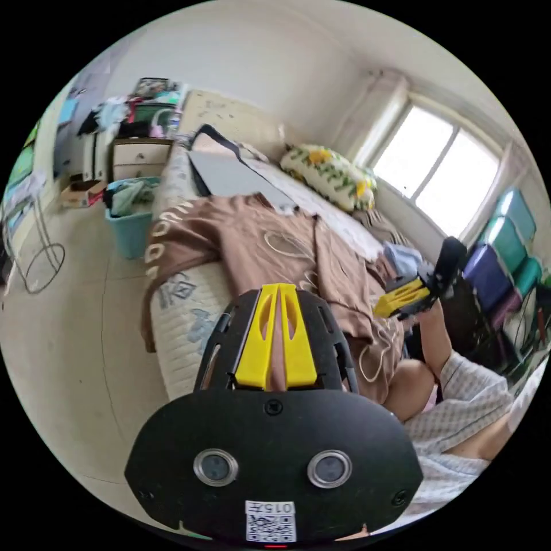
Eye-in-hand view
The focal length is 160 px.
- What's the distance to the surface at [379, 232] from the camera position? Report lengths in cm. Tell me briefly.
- The distance between the lens and the surface at [379, 232] is 129 cm.
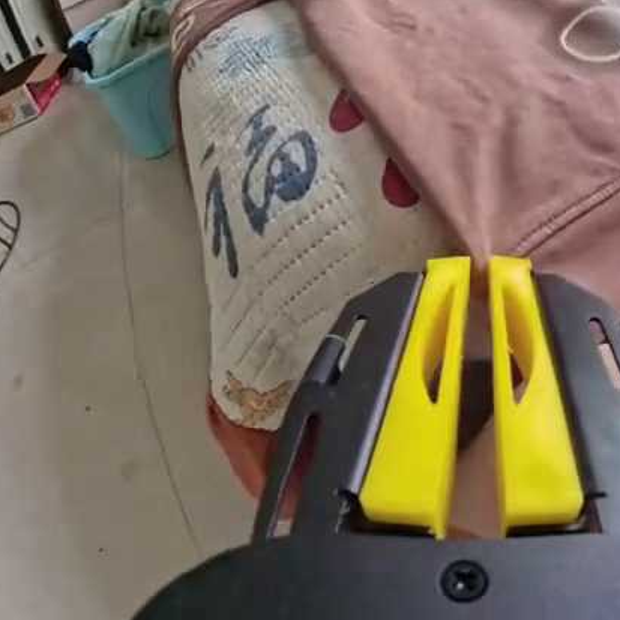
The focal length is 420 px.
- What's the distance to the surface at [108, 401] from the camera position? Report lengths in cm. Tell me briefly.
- The distance between the lens and the surface at [108, 401] is 77 cm.
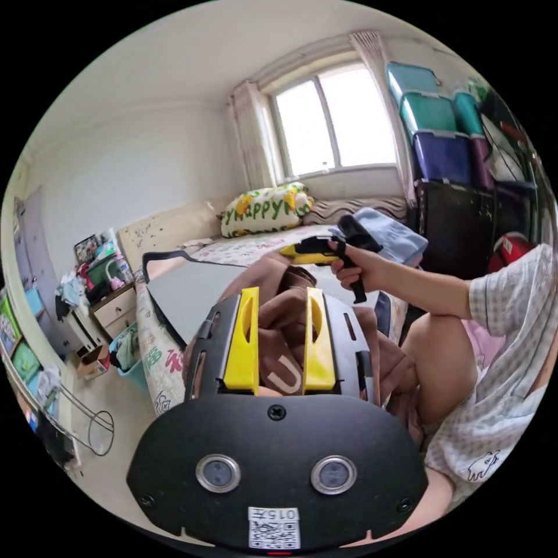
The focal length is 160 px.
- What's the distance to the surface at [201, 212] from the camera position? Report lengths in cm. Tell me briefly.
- The distance between the lens and the surface at [201, 212] is 196 cm.
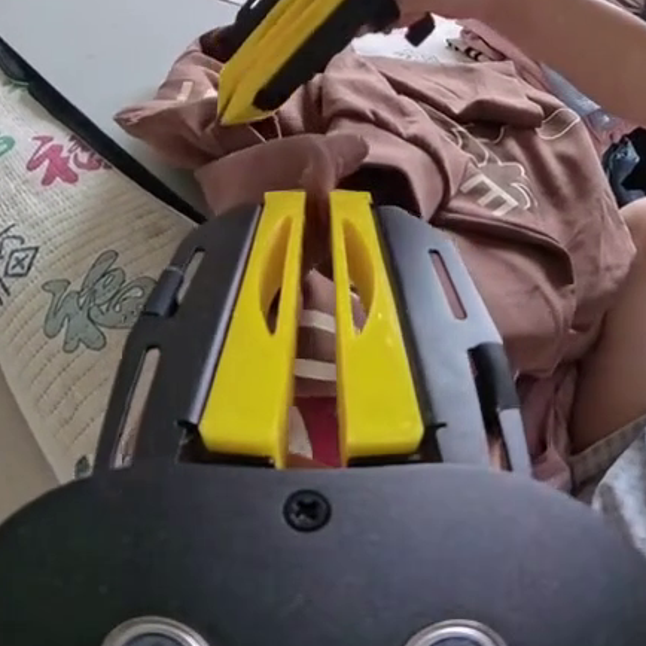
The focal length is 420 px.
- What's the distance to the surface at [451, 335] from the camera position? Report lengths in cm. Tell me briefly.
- The distance between the lens and the surface at [451, 335] is 8 cm.
